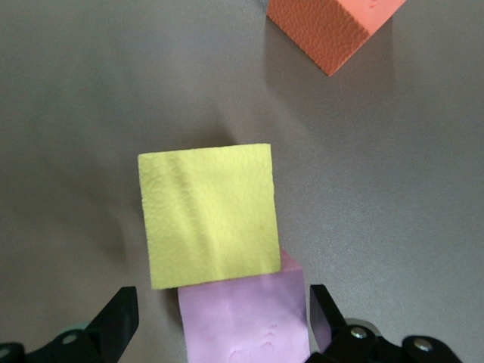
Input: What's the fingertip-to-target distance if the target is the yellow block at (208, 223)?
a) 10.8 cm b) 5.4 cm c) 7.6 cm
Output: b) 5.4 cm
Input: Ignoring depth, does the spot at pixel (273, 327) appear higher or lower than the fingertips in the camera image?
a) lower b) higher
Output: a) lower
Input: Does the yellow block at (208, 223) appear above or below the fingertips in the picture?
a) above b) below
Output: a) above
